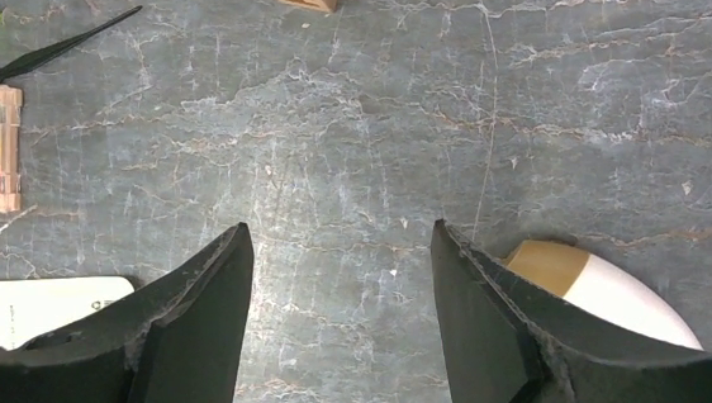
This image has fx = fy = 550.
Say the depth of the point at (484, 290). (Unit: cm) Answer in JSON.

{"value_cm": 9.7}

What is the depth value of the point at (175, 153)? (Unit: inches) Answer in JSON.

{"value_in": 11.3}

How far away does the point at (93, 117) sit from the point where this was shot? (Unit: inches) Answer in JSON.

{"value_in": 11.7}

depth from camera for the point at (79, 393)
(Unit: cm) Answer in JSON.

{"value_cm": 5.4}

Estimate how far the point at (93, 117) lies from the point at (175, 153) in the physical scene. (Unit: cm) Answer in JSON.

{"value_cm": 5.5}

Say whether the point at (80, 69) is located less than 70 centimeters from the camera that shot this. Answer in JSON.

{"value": true}

